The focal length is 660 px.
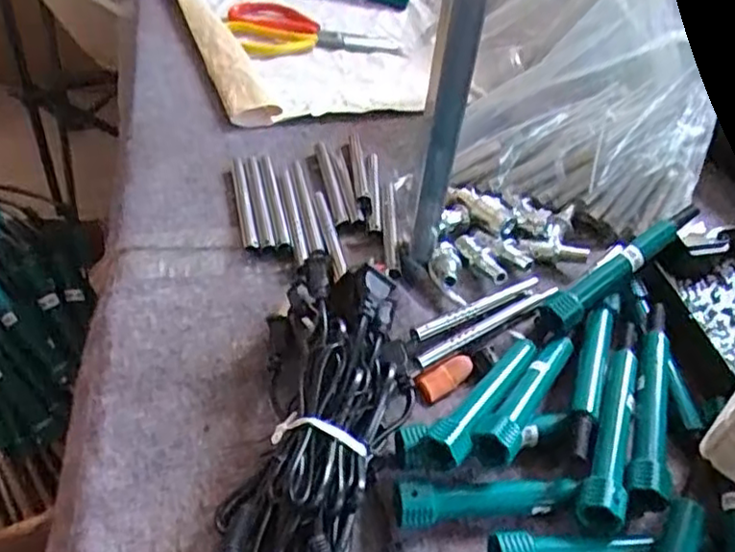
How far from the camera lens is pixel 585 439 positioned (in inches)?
14.34

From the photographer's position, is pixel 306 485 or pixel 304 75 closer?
pixel 306 485

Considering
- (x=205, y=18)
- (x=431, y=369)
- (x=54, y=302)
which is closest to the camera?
(x=431, y=369)

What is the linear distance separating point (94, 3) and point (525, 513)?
3.298 feet

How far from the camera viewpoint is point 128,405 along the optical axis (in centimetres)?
38.9

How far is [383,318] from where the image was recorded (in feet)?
1.31

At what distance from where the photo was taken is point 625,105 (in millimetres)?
545

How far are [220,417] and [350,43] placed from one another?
48.3cm

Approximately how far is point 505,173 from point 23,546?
1.447 ft

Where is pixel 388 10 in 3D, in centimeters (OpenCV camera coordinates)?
(2.6, -33.0, 82.6)

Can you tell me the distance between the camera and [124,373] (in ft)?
1.31

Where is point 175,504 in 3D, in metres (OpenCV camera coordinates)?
(-0.102, 0.121, 0.352)

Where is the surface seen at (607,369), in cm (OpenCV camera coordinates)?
(14.8, 5.8, 41.1)

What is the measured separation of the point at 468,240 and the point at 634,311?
0.13 m

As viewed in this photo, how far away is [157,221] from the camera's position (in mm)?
470

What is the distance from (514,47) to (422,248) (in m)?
0.28

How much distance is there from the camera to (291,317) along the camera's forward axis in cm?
42.0

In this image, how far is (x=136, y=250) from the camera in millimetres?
461

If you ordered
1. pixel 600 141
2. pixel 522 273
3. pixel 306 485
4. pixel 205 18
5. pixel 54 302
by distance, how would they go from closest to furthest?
1. pixel 306 485
2. pixel 522 273
3. pixel 600 141
4. pixel 54 302
5. pixel 205 18

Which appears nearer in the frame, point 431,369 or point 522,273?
point 431,369

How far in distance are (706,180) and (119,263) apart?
496 millimetres

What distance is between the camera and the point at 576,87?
0.55 m

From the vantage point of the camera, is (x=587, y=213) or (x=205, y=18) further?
(x=205, y=18)
